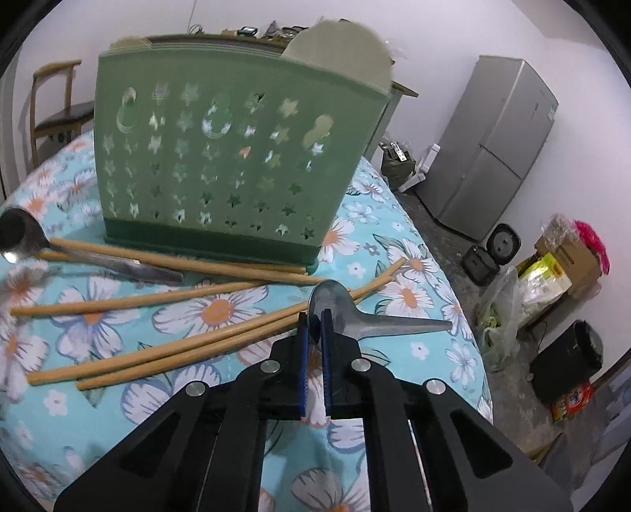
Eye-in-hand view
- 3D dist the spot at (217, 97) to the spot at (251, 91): 18 millimeters
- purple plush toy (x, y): Purple plush toy not found
